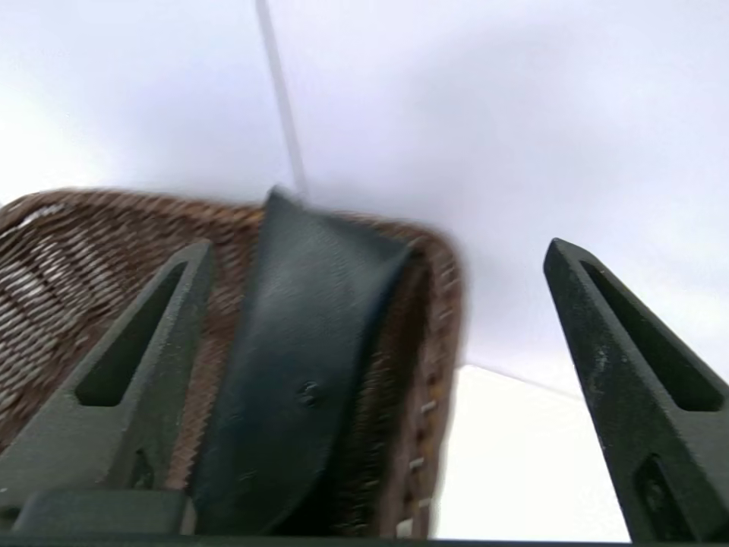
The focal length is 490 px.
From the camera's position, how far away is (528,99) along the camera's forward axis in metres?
0.194

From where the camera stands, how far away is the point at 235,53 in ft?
0.795

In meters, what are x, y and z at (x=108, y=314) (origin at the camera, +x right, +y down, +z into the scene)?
(-0.192, 0.031, 0.358)

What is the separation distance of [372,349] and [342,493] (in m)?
0.070

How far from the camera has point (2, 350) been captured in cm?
29.2

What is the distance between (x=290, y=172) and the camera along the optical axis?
0.914 ft

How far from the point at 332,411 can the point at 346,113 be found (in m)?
0.138

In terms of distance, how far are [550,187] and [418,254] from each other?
0.234 ft

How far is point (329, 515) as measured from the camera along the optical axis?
0.744 feet

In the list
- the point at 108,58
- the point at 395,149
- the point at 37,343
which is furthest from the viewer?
the point at 37,343

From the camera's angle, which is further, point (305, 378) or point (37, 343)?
point (37, 343)

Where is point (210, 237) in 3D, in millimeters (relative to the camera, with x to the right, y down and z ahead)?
(-95, -22, 300)

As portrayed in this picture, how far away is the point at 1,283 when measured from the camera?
0.967 ft

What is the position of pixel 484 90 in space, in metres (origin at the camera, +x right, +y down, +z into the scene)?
(0.048, -0.073, 0.200)

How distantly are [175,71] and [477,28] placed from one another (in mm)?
168

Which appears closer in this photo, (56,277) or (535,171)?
(535,171)

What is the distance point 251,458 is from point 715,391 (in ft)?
0.583

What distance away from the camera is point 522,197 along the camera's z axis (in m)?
0.224

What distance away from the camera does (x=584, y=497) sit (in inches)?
10.48

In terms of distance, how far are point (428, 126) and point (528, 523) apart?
0.207 metres

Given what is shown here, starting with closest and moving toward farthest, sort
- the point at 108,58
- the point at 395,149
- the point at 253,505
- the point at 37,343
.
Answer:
the point at 253,505
the point at 395,149
the point at 108,58
the point at 37,343

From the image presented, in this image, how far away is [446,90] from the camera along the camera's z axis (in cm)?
20.7
